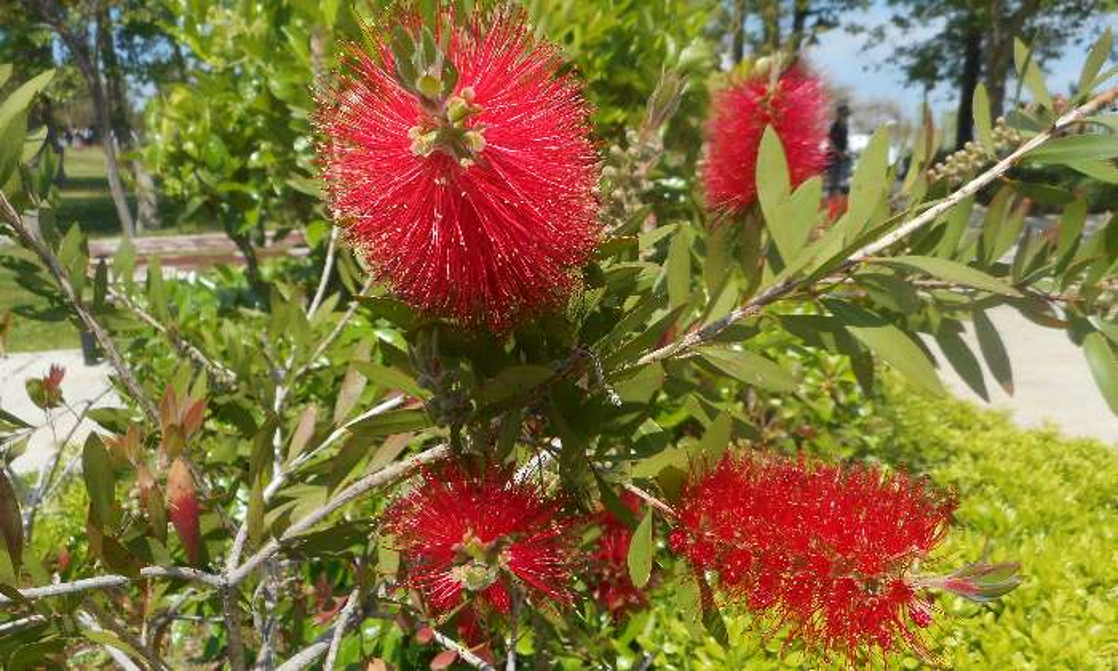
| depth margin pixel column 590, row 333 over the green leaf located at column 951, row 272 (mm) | 57 |
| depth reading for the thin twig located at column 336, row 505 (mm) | 439 |
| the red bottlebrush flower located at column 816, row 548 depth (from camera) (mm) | 397 |
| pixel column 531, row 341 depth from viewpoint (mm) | 412 |
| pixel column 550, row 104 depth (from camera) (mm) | 385 |
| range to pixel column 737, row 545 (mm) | 407 |
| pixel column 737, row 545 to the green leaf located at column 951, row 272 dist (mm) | 128 |
